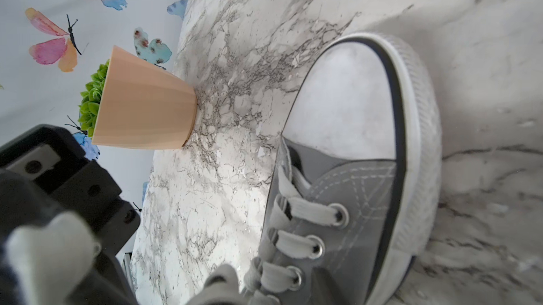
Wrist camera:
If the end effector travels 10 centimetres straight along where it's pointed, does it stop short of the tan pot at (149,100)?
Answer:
Yes
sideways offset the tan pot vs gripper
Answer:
Roughly 16.4 centimetres to the left for the tan pot.
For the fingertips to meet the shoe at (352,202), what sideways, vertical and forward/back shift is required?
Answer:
Head 3.3 centimetres to the right, 3.0 centimetres up and 1.2 centimetres forward.
